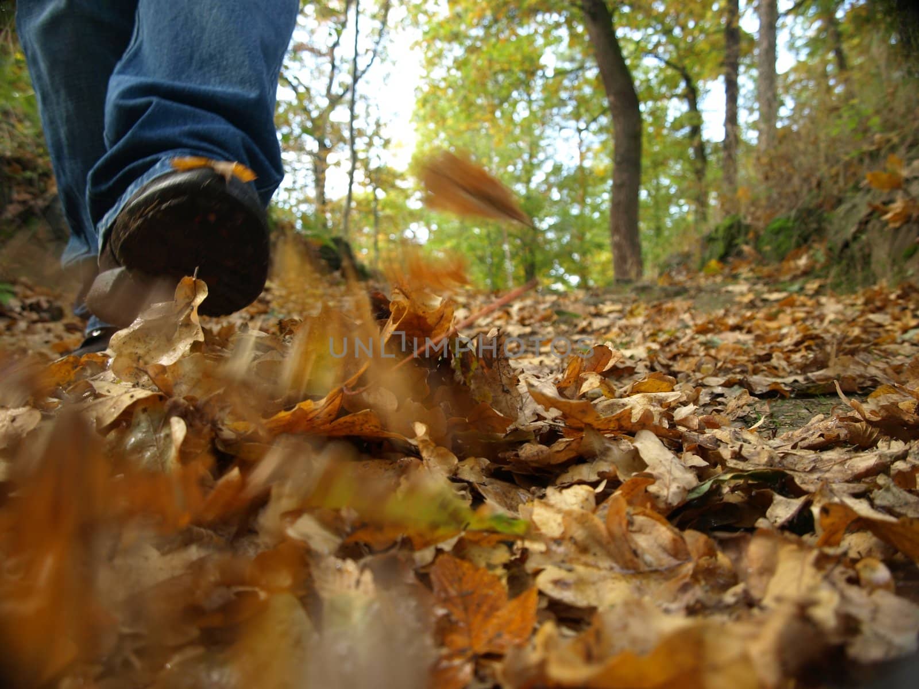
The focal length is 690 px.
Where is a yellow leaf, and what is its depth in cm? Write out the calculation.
Pixel: (216, 165)
Edges: (172, 159), (257, 175)
Apparent span = sqrt((257 - 172)^2 + (175 - 159)^2) = 86 px
True span ≈ 6.4 cm
Depth = focal length * true span / apparent span = 690 * 6.4 / 86 = 51.3 cm
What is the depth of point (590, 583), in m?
0.287
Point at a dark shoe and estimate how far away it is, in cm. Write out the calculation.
Pixel: (184, 246)
Edges: (87, 296), (263, 211)
Apparent span = sqrt((263 - 87)^2 + (296 - 211)^2) = 195 px
True span ≈ 15.0 cm
Depth = focal length * true span / apparent span = 690 * 15.0 / 195 = 53.1 cm
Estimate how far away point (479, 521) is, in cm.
30.7
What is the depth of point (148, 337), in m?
0.397
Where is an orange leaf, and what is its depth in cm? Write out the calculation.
Pixel: (468, 189)
Edges: (422, 168), (532, 221)
Apparent span = sqrt((532 - 422)^2 + (221 - 168)^2) = 122 px
True span ≈ 8.3 cm
Depth = focal length * true span / apparent span = 690 * 8.3 / 122 = 46.9 cm
